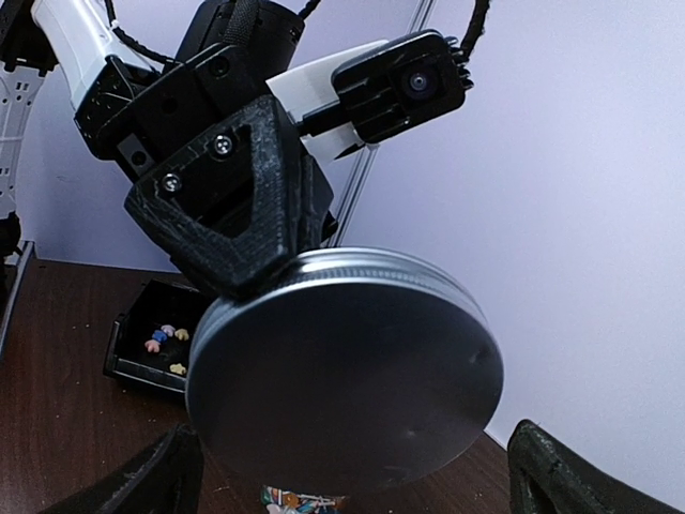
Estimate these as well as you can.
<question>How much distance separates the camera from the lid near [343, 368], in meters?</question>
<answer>About 0.074 meters.</answer>
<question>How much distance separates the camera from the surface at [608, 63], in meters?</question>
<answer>About 0.479 meters.</answer>
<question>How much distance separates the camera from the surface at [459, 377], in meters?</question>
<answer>About 0.078 meters.</answer>
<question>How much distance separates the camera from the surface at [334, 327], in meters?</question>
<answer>About 0.070 meters.</answer>
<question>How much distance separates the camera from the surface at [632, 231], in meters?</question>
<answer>About 0.452 meters.</answer>
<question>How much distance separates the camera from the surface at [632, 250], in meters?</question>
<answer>About 0.450 meters.</answer>
